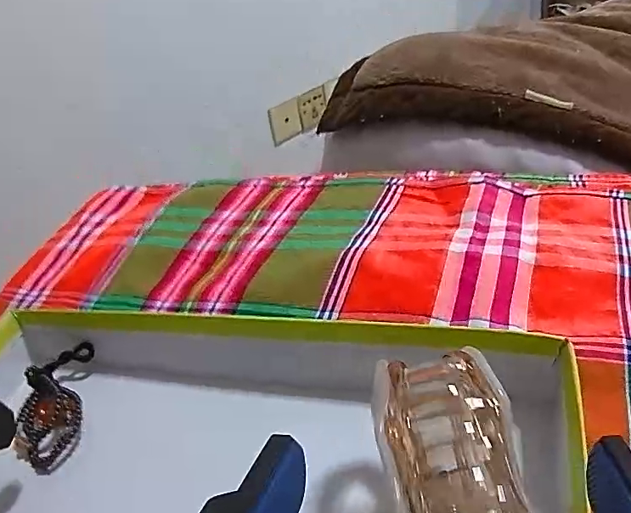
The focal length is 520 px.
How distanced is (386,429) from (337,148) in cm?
37.7

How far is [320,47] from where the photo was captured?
1182 millimetres

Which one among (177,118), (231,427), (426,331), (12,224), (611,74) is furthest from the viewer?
(177,118)

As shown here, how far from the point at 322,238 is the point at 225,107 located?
85.2cm

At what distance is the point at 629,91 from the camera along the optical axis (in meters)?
0.39

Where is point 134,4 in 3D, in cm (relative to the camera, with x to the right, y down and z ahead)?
(-35.1, -45.4, 83.4)

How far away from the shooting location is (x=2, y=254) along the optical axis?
78.8cm

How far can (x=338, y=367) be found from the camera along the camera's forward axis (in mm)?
191

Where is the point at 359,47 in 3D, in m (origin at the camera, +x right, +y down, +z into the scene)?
(0.091, -0.538, 1.273)

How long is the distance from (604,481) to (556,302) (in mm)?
135

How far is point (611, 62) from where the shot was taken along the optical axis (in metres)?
0.42

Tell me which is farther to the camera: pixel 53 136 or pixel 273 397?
pixel 53 136

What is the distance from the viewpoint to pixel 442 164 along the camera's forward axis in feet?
1.29

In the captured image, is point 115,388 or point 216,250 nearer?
point 115,388

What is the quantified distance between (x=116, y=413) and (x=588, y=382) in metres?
0.20

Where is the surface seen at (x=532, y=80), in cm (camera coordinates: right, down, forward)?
(17.3, -15.2, 39.1)

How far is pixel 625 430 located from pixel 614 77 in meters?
0.38

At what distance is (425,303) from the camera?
0.22m

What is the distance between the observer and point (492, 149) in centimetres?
37.2

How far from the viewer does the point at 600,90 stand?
385 mm

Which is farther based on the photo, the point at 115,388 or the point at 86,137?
the point at 86,137

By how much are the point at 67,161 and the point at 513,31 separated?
73.3cm

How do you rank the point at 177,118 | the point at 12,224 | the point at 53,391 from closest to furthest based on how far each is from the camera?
the point at 53,391
the point at 12,224
the point at 177,118
